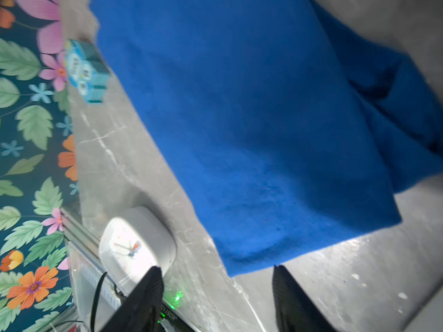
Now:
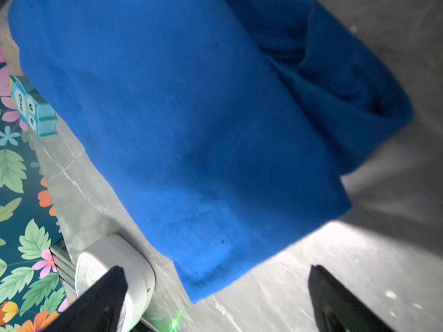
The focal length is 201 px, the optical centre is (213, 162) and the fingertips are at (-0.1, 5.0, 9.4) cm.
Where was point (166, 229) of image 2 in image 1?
[223, 210]
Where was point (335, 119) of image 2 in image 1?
[400, 151]
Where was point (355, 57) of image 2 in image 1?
[429, 107]
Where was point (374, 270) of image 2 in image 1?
[394, 274]
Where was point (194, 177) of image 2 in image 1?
[259, 171]
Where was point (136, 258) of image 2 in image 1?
[164, 231]
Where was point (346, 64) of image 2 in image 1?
[421, 111]
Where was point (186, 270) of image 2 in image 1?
[230, 248]
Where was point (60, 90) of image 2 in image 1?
[132, 67]
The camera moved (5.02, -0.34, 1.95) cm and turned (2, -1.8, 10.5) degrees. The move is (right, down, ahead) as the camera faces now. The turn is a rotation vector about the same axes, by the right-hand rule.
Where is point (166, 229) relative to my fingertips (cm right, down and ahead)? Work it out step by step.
Match in image 1: (223, 210)
Lens distortion: small
With the camera's turn undone = (223, 210) rotated by (-2, 1.8, -10.5) degrees = (239, 214)
Disparity in x = 239 − 166 = 73 px
Pixels from centre = 239 − 213 = 26 px
Depth = (focal length × move right − pixels from centre × move ahead) ÷ disparity = (201 × 5.02 − 26 × 1.95) ÷ 73 = (1009.02 − 50.7) ÷ 73 = 958.32 ÷ 73 = 13.1 cm
Right of the camera ≈ -3.1 cm
Down from the camera ≈ 4.1 cm
From the fingertips = (right, down, depth) − fingertips = (-3.1, 4.1, 13.1) − (-0.1, 5.0, 9.4) = (-3.0, -0.9, 3.7) cm
Is that point where the fingertips would close? no
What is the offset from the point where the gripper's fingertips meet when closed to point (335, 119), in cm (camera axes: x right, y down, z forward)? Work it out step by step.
Match in image 1: (400, 151)
Lens distortion: small
With the camera's turn undone = (400, 151) rotated by (-2, 1.8, -10.5) degrees = (407, 122)
Disparity in x = 407 − 335 = 72 px
Pixels from centre = 407 − 213 = 194 px
Depth = (focal length × move right − pixels from centre × move ahead) ÷ disparity = (201 × 5.02 − 194 × 1.95) ÷ 72 = (1009.02 − 378.3) ÷ 72 = 630.72 ÷ 72 = 8.8 cm
Right of the camera = (x − centre x) × depth ÷ focal length = (335 − 213) × 8.8 ÷ 201 = 5.3 cm
Down from the camera = (y − centre y) × depth ÷ focal length = (119 − 162) × 8.8 ÷ 201 = -1.9 cm
From the fingertips = (right, down, depth) − fingertips = (5.3, -1.9, 8.8) − (-0.1, 5.0, 9.4) = (5.4, -6.9, -0.6) cm
Is that point where the fingertips would close? no
